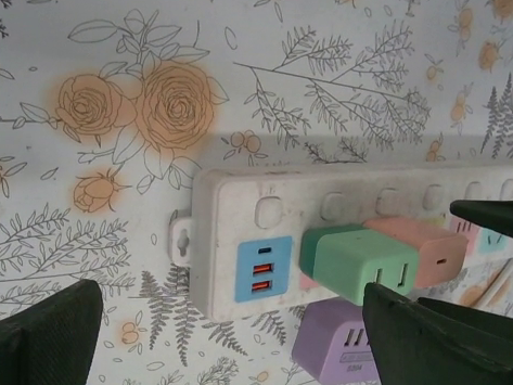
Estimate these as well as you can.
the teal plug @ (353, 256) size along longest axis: 0.060 m
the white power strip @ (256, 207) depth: 0.210 m
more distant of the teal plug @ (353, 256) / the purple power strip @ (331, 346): the purple power strip
